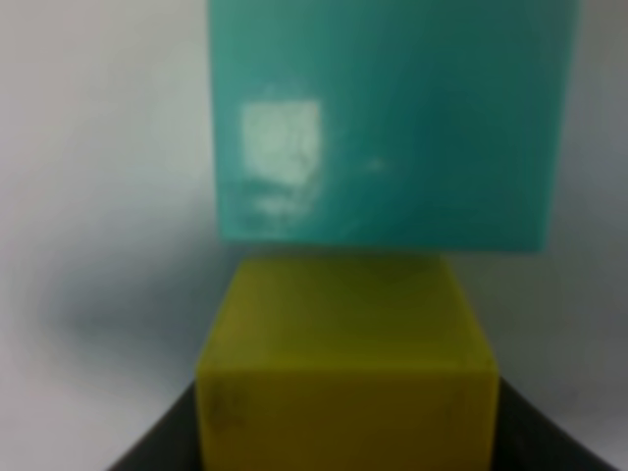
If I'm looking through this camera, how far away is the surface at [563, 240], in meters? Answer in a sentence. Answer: Seen from the camera, the surface at [563, 240] lies at a depth of 0.110 m.
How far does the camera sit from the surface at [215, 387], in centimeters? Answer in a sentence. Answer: From where the picture was taken, the surface at [215, 387] is about 8.2 cm away.
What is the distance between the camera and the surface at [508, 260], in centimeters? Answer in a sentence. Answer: The surface at [508, 260] lies at roughly 11.2 cm from the camera.
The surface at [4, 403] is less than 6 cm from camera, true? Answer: no
